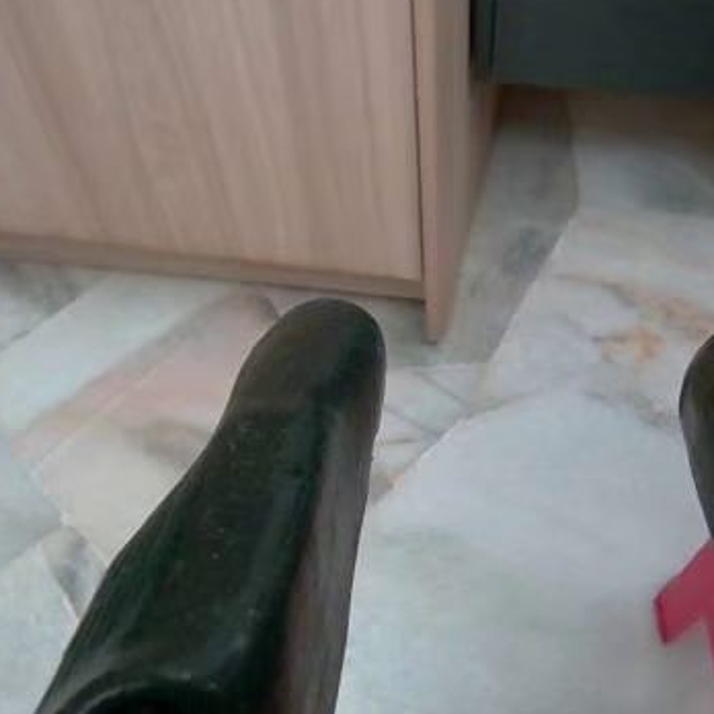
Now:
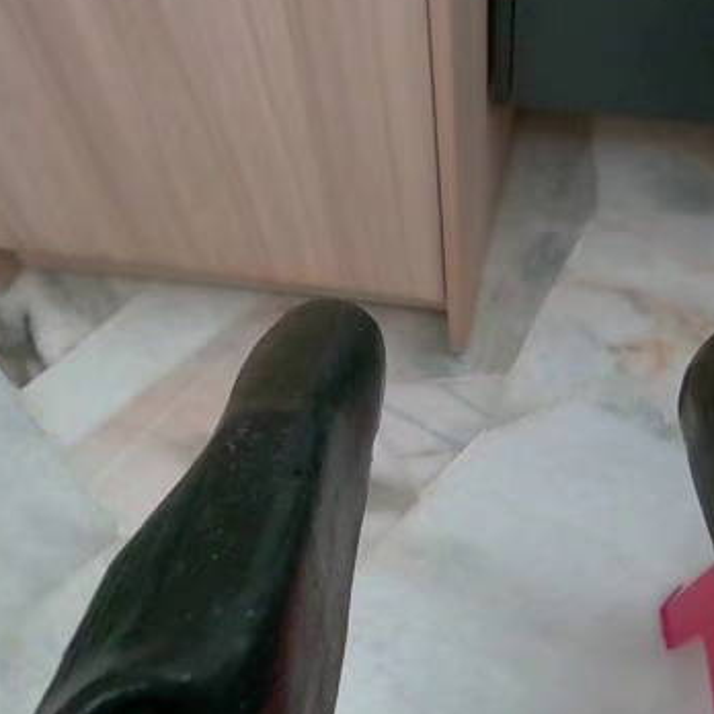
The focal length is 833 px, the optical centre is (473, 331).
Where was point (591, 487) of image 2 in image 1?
[578, 475]
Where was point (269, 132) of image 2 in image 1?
[242, 82]
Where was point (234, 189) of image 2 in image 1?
[204, 151]
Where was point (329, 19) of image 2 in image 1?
out of view
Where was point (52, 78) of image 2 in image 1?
[14, 23]
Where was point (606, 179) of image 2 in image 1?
[588, 180]
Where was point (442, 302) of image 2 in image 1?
[419, 290]
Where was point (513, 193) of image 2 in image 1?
[494, 193]
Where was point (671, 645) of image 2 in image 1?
[667, 639]
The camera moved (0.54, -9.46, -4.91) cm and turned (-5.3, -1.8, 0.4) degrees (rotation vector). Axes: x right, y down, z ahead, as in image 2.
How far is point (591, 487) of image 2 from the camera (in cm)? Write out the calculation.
In image 1: (578, 475)
Lens distortion: small
Corrected for the turn = (578, 475) rotated by (5.3, 1.8, -0.4) degrees = (604, 396)
Disparity in y = 396 - 487 = -91 px
Pixels from centre = 396 - 331 = 65 px
Depth = (focal length × move down - pixels from centre × move ahead) / disparity = (833 × (-9.46) - 65 × (-4.91)) / (-91) = (-7880.18 - (-319.15)) / (-91) = -7561.03 / (-91) = 83.1 cm
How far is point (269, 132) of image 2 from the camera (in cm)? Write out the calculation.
In image 1: (242, 82)
Lens distortion: small
Corrected for the turn = (242, 82) rotated by (5.3, 1.8, -0.4) degrees = (261, 0)
Disparity in y = 0 - 132 = -132 px
Pixels from centre = 0 - 331 = -331 px
Depth = (focal length × move down - pixels from centre × move ahead) / disparity = (833 × (-9.46) - (-331) × (-4.91)) / (-132) = (-7880.18 - 1625.21) / (-132) = -9505.39 / (-132) = 72.0 cm
